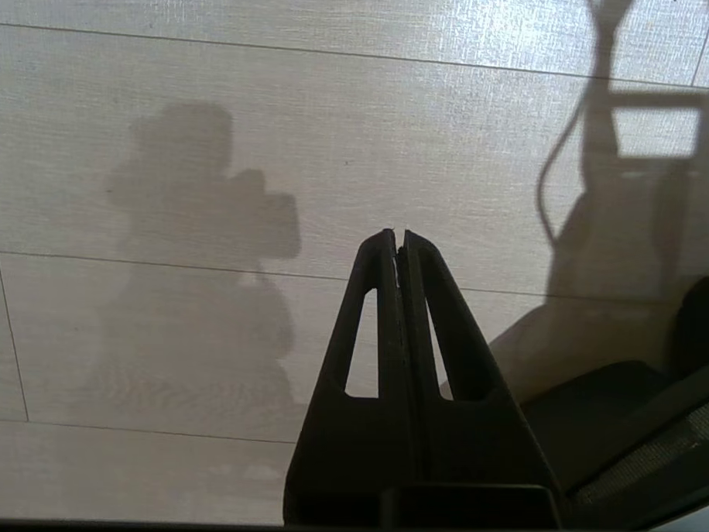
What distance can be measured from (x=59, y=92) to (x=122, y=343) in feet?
0.78

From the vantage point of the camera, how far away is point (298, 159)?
0.43m

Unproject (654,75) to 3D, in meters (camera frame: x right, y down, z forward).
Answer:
(0.246, -0.156, 0.410)

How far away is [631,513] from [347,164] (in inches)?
12.62

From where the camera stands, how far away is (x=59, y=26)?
0.40 meters

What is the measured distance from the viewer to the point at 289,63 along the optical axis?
0.41 metres

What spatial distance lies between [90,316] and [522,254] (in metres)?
0.42

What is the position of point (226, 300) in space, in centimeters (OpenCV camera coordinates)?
(-12.3, 3.2, 48.5)

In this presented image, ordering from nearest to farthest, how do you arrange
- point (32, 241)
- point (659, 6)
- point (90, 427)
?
point (659, 6) < point (32, 241) < point (90, 427)

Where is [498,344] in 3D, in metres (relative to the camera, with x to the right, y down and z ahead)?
(0.143, 0.077, 0.499)

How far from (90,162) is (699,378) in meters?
0.49

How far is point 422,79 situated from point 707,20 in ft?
0.74

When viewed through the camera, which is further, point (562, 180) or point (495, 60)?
point (562, 180)

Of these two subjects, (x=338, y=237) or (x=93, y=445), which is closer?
(x=338, y=237)

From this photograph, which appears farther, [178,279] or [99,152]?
[178,279]

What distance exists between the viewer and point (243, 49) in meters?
0.40

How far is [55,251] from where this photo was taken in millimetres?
469

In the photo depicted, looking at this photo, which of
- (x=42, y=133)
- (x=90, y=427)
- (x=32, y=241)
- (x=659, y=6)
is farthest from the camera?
(x=90, y=427)

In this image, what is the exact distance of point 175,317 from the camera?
1.613ft

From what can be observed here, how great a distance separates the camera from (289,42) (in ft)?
1.32

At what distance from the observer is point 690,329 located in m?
0.47

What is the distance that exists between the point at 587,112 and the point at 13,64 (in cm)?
47.7

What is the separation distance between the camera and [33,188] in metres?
0.45
